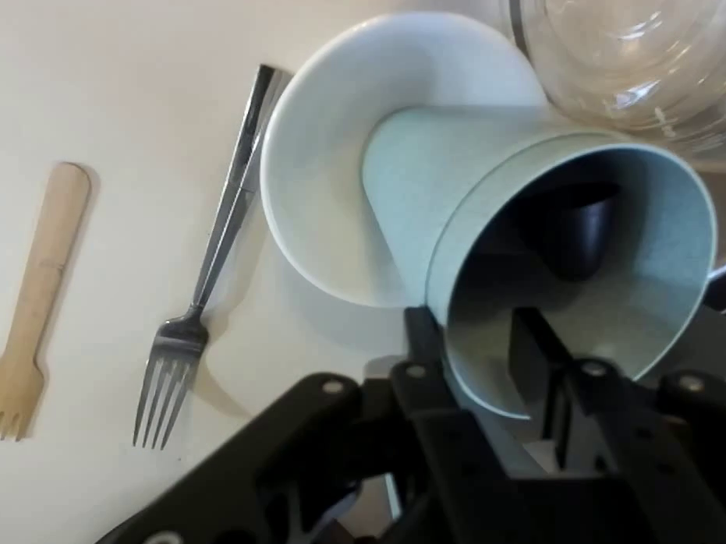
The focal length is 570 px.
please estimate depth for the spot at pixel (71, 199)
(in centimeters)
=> 25.7
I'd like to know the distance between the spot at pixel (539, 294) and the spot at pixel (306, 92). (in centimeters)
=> 12.5
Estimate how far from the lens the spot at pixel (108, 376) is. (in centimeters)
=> 30.6
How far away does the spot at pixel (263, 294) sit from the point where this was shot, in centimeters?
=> 30.6
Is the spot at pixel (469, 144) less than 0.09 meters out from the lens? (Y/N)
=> N
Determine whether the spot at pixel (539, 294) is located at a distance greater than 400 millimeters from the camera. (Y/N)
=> N
